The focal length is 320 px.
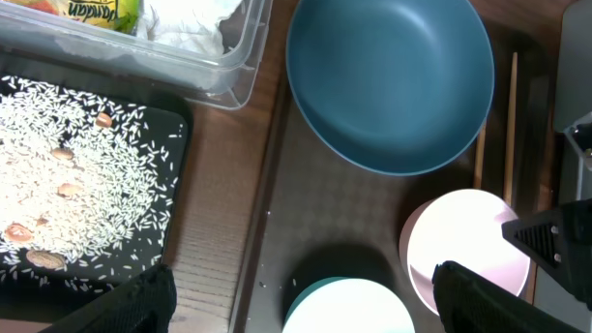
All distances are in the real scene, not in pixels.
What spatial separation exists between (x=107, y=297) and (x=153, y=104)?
0.242 metres

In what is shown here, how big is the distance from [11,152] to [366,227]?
31.8cm

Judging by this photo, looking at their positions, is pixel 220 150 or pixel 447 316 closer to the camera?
pixel 447 316

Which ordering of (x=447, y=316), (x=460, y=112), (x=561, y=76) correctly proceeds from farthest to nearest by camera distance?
(x=561, y=76), (x=460, y=112), (x=447, y=316)

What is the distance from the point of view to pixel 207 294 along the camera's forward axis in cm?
28.5

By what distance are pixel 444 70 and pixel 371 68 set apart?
0.256ft

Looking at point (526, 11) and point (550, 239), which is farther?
point (526, 11)

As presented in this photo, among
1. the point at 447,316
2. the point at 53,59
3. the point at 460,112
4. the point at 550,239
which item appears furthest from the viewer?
the point at 460,112

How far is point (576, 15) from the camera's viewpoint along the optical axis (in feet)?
1.201

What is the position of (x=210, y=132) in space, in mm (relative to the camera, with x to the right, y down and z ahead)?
(-80, -32, 294)

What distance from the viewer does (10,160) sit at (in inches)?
10.27

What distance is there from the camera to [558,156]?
0.361 metres

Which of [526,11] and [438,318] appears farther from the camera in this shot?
[526,11]

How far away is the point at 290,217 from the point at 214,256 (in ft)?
0.257

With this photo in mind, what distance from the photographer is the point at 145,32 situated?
0.851 feet

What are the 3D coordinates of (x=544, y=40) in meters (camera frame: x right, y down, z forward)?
(0.301, -0.153, 0.371)

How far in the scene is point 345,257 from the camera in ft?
1.015

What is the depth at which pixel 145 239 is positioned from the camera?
275mm

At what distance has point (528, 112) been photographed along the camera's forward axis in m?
0.357

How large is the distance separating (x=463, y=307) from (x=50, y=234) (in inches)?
12.14

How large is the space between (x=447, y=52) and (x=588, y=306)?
246mm

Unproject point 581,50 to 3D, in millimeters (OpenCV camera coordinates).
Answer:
(327, -132, 350)

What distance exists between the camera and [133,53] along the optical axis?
0.244 meters
